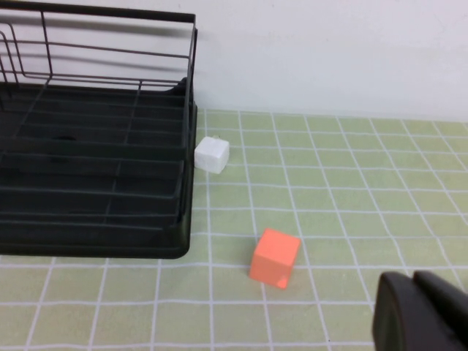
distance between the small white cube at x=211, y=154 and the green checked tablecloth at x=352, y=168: 174 mm
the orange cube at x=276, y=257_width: 36 mm
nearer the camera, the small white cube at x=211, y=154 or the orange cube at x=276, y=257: the orange cube
